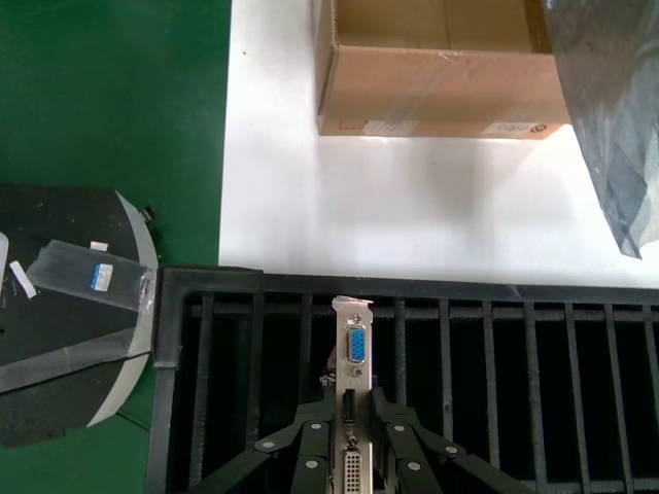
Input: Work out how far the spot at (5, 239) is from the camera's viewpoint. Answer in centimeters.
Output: 84.5 centimeters
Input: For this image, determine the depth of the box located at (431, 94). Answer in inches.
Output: 16.1 inches
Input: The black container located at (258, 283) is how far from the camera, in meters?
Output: 0.314 meters
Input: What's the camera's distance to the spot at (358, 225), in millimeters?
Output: 478 millimeters
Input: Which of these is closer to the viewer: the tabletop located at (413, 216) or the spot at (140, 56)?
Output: The tabletop located at (413, 216)
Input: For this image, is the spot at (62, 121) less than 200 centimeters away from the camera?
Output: Yes
